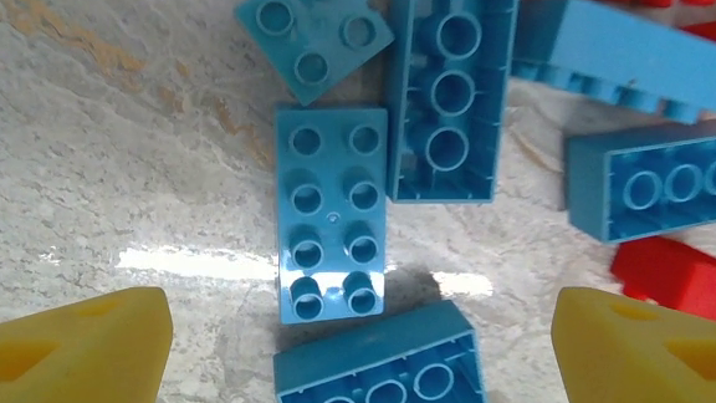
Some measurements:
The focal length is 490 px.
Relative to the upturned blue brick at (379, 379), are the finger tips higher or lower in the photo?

Higher.

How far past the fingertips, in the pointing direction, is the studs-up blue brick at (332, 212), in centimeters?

5 centimeters.

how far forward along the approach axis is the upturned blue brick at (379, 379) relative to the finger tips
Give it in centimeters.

3 centimeters.

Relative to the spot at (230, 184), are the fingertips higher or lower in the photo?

Lower.

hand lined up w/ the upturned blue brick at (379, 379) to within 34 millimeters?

No.

